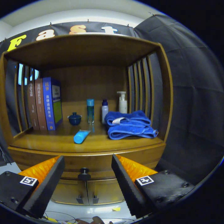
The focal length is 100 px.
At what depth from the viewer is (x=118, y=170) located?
0.101 m

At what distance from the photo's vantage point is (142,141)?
1.003 feet

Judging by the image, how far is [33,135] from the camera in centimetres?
30.5

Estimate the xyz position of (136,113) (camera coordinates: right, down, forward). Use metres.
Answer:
(0.108, 0.008, 0.443)

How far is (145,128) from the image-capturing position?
0.344 m

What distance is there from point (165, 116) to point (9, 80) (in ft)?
4.143

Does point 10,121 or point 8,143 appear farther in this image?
point 10,121

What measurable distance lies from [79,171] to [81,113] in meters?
0.400

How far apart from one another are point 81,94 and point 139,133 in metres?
0.403

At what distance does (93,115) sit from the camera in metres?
0.499

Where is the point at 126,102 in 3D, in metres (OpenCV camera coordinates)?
(0.075, -0.058, 0.526)

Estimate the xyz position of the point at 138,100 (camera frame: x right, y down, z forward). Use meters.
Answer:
(0.134, -0.065, 0.498)

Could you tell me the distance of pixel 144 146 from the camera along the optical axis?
282 mm

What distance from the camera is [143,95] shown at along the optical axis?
17.65 inches

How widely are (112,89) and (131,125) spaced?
0.322 m

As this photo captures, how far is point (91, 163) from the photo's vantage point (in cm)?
23.9

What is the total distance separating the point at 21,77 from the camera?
280 mm

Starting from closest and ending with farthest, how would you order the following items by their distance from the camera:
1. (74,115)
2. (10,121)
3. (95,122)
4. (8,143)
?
(8,143) → (74,115) → (95,122) → (10,121)

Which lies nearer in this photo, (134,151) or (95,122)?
(134,151)

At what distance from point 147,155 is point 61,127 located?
39.3 cm

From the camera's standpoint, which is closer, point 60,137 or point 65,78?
point 60,137

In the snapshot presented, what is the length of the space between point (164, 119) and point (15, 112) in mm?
1192

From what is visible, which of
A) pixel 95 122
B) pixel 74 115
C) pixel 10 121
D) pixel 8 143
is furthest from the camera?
pixel 10 121
